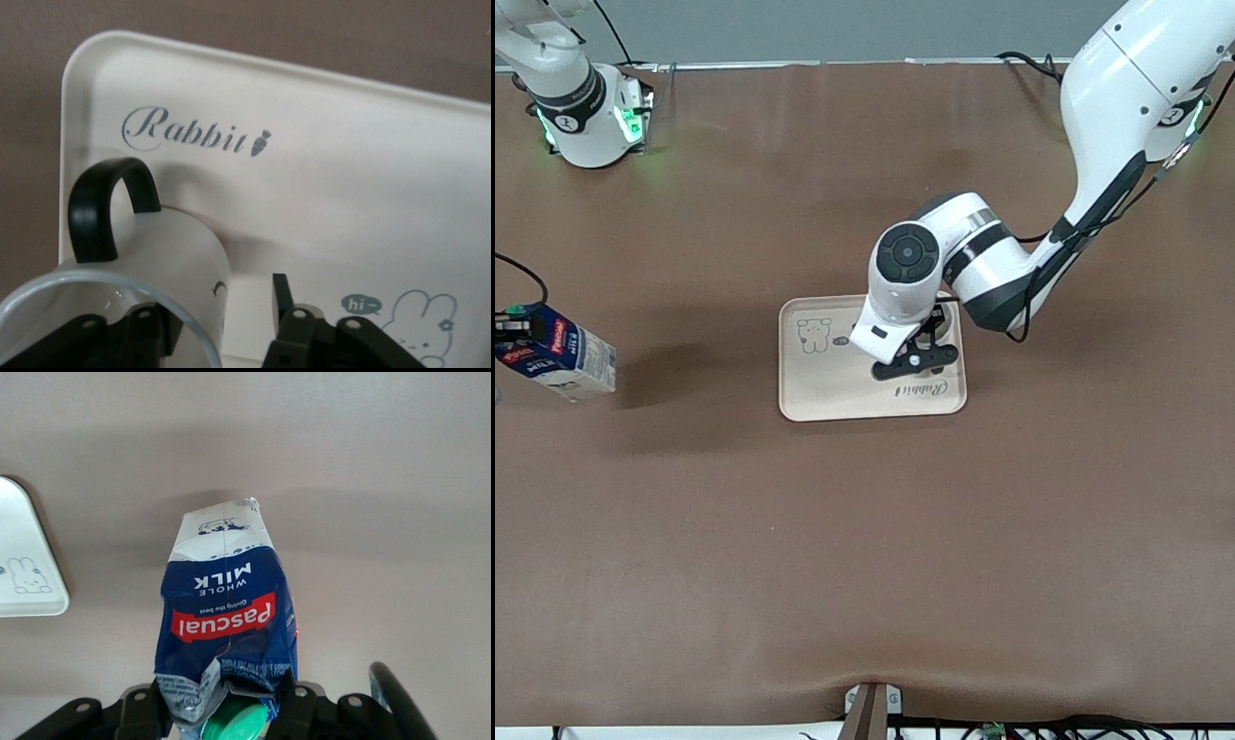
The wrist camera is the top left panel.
**Question:** Camera distance of the surface at (425, 327) in metres? Format: JSON
**Answer:** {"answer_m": 0.205}

**Question:** Which has the lower depth value, the surface at (187, 91) or the cup located at (165, 265)? Format: JSON
**Answer:** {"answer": "cup located at (165, 265)"}

**Question:** Camera distance of the surface at (161, 326) in metres? Format: JSON
**Answer:** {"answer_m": 0.112}

**Question:** how far away is the surface at (372, 284) from the camera in this shot
In metres, please. Format: JSON
**Answer:** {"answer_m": 0.196}

**Question:** Can you tell how far the surface at (72, 355) is from the camera in metres? Format: JSON
**Answer:** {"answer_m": 0.096}

**Question:** In three-dimensional space, how far apart are the surface at (23, 246) and the cup located at (165, 265) in metres? Format: JSON
**Answer:** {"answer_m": 0.144}

**Question:** Depth to the surface at (23, 246), please. In metres, please. Format: JSON
**Answer:** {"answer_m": 0.201}

